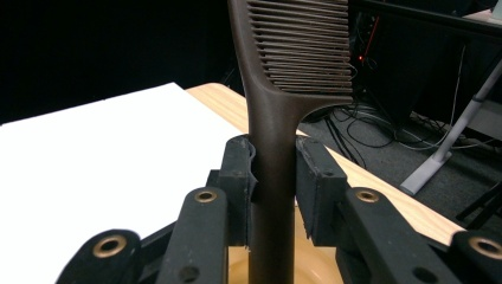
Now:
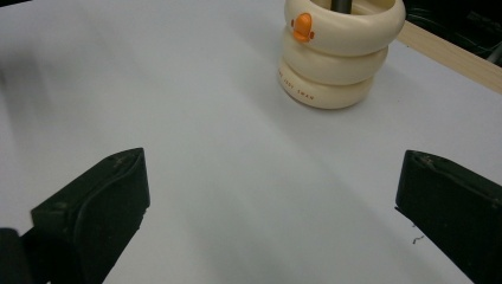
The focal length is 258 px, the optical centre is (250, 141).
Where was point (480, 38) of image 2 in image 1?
[423, 134]
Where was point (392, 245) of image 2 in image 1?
out of view
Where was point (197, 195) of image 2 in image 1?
out of view
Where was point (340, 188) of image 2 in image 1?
out of view
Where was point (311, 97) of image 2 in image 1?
out of view
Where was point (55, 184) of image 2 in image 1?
out of view
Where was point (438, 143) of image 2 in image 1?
out of view
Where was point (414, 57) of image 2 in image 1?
hidden
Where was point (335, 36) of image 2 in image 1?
out of view
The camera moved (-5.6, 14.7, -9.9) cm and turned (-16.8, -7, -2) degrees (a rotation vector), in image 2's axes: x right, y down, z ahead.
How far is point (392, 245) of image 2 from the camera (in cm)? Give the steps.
Same point in image 1: out of view, so can't triangulate
Depth by eye ≈ 19.0 cm
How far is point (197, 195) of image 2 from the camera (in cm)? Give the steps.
Same point in image 1: out of view, so can't triangulate
Depth by eye ≈ 21.3 cm
